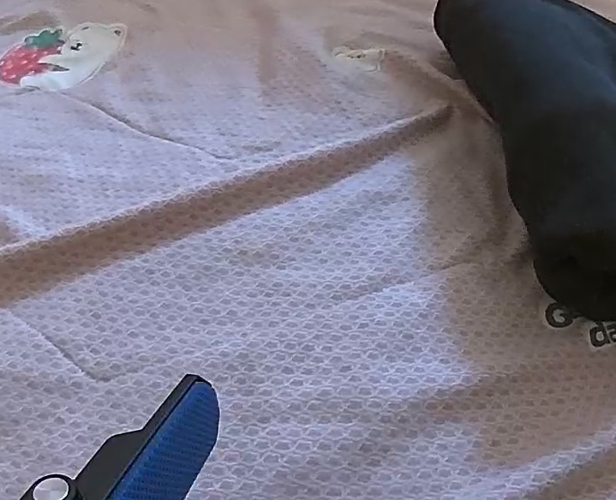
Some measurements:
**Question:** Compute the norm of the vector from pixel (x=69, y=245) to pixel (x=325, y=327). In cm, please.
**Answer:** 10

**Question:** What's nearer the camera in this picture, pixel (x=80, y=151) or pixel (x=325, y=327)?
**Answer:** pixel (x=325, y=327)

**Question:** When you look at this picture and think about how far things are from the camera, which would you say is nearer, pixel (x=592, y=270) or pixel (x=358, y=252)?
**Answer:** pixel (x=592, y=270)

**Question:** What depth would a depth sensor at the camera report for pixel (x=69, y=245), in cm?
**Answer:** 19

